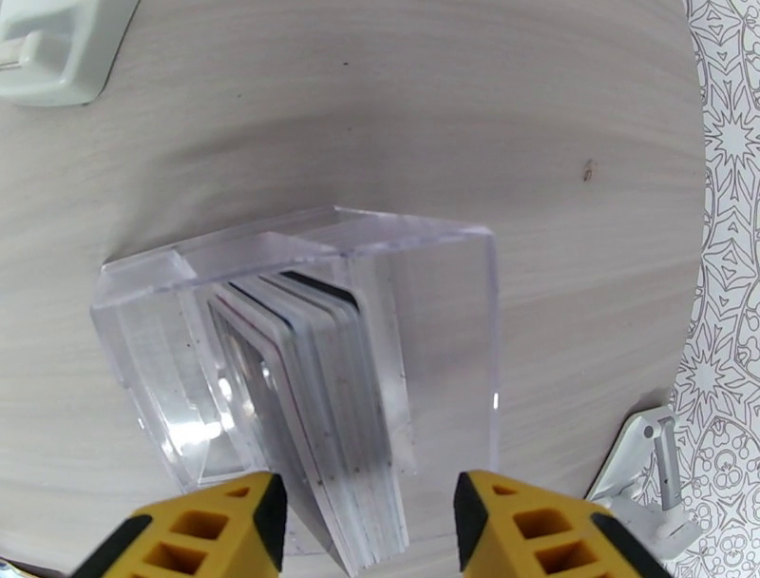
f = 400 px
Which way, left or right, would the credit cards near (323, 381) travel in the picture if someone kicked it straight away from the white bracket near (632, 458)? Left.
If the credit cards near (323, 381) slid steadily rightward across the picture while the white bracket near (632, 458) stayed put, would their side-to-side gap shrink at first? Yes.
